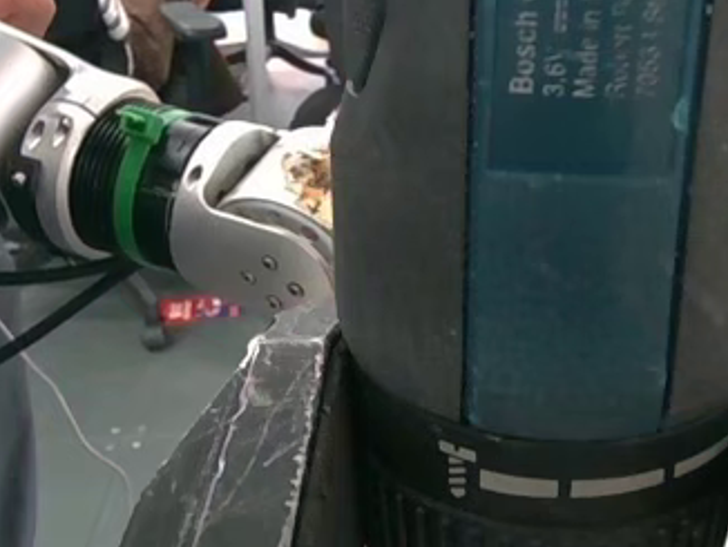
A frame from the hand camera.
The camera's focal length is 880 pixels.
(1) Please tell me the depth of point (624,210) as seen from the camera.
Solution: That's 5.8 cm.
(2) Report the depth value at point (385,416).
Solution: Maybe 7.4 cm.
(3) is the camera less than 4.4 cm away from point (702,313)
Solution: no
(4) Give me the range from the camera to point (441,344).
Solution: About 6.6 cm from the camera.
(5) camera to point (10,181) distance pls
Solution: Maybe 30.9 cm.
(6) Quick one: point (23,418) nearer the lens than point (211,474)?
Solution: no
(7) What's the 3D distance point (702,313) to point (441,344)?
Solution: Estimated: 2.0 cm.
